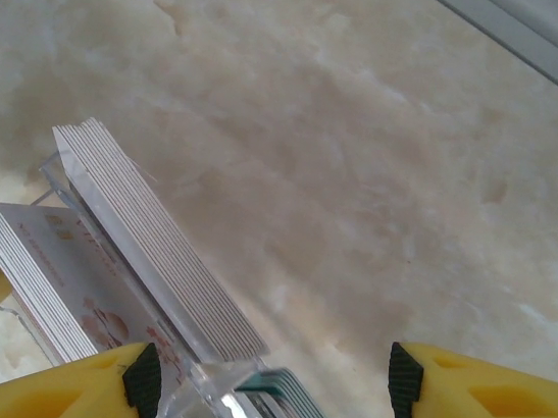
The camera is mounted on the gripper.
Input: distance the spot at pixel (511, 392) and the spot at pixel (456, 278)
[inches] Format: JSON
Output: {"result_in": 7.0}
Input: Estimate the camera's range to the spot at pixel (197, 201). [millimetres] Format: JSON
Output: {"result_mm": 234}
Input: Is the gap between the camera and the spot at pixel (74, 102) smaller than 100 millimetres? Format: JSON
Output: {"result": false}
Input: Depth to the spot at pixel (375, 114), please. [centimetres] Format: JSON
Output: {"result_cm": 24.7}
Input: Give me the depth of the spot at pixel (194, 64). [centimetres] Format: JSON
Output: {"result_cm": 24.5}
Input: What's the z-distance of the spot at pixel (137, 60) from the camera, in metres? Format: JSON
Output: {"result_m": 0.243}
